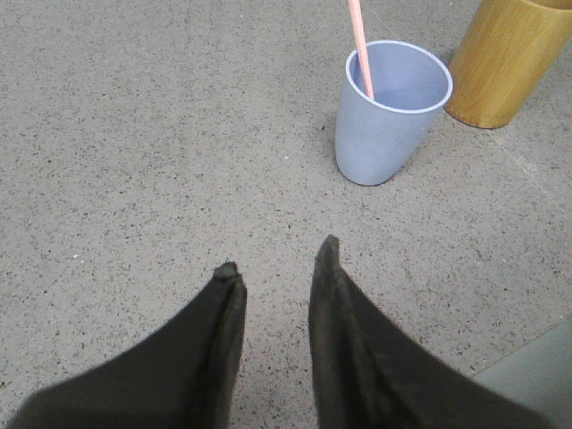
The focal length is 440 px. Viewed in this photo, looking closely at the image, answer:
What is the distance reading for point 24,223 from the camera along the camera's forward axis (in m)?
0.344

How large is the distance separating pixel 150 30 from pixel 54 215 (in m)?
0.247

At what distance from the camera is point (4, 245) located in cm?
33.2

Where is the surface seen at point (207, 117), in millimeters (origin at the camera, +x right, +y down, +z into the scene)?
(-77, -75, 425)

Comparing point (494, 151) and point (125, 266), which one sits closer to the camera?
point (125, 266)

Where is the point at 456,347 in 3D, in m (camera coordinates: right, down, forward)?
(0.122, 0.110, 0.318)

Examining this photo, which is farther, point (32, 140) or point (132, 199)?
point (32, 140)

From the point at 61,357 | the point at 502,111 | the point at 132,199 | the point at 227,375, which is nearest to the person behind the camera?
the point at 227,375

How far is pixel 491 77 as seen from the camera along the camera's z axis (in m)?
0.403

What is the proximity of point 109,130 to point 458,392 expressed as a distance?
398 millimetres

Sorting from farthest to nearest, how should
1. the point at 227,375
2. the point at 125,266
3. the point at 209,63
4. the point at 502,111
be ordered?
the point at 209,63 > the point at 502,111 > the point at 125,266 > the point at 227,375

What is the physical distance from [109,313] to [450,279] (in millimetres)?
257

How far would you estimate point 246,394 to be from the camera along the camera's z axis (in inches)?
11.34

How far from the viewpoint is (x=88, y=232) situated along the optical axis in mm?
344

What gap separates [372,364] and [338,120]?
11.70 inches

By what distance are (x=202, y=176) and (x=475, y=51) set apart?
0.888ft

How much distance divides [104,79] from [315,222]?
261mm

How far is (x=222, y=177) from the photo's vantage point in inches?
15.20

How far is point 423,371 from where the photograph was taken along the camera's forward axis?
2.81 inches

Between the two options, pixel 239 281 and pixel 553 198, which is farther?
pixel 553 198

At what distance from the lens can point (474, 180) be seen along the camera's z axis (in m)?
0.408

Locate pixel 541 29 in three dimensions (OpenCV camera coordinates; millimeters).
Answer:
(205, -133, 356)

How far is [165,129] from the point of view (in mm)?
412
